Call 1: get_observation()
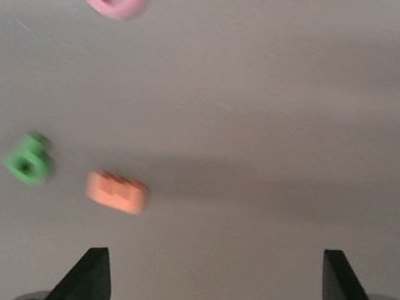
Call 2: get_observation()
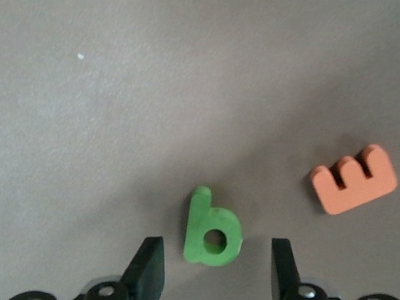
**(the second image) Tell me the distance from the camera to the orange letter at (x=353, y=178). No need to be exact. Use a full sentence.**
Looking through the camera, the orange letter at (x=353, y=178) is about 6 inches away.

